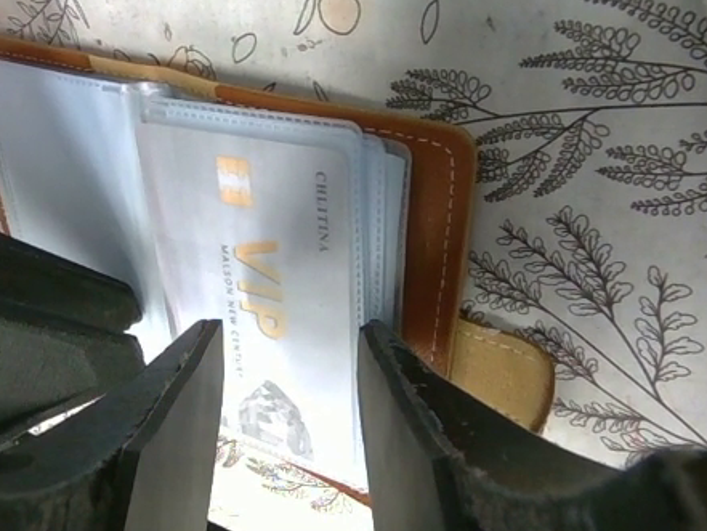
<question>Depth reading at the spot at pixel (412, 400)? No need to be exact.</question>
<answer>10 cm</answer>
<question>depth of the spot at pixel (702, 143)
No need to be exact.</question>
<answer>11 cm</answer>
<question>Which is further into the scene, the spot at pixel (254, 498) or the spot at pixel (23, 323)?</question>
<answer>the spot at pixel (254, 498)</answer>
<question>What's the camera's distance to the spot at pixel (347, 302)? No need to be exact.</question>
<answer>15 cm</answer>
